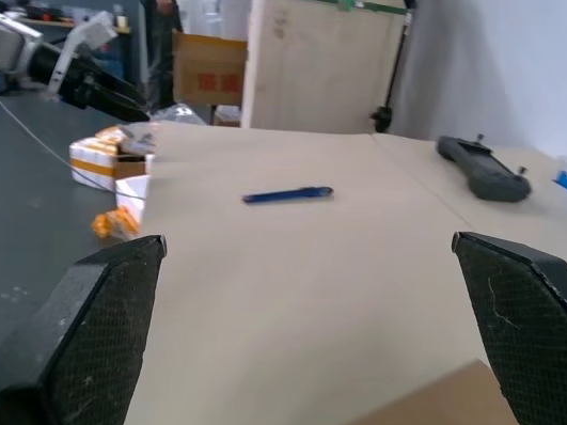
far object the spot at x=544, y=312 vs the spot at x=121, y=106:
The spot at x=121, y=106
camera-to-spot at x=504, y=248 distance:
8.2 cm
the spot at x=531, y=355 depth estimate:
7.0 cm
the spot at x=515, y=325 distance from lens:
7.5 cm
closer to camera (the spot at x=551, y=283 vs the spot at x=321, y=6):
The spot at x=551, y=283
